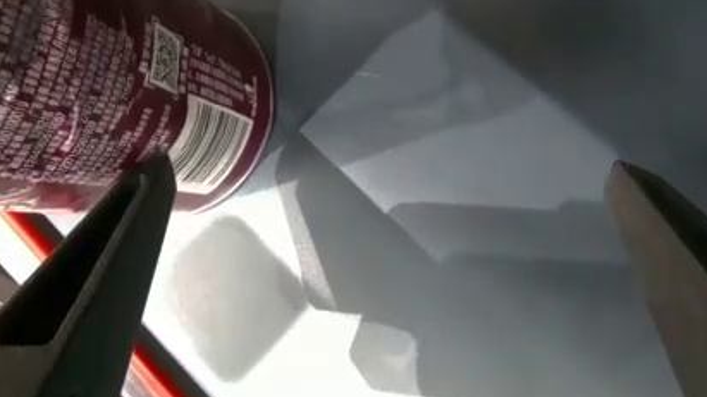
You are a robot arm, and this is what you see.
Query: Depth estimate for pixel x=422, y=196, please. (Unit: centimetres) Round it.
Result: roughly 17 centimetres
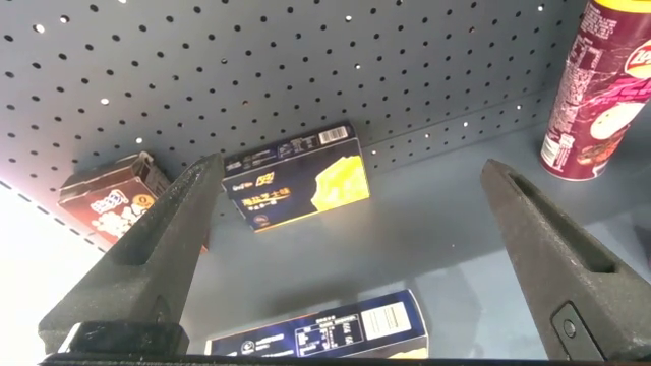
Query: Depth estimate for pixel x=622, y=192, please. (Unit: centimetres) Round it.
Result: roughly 37 centimetres
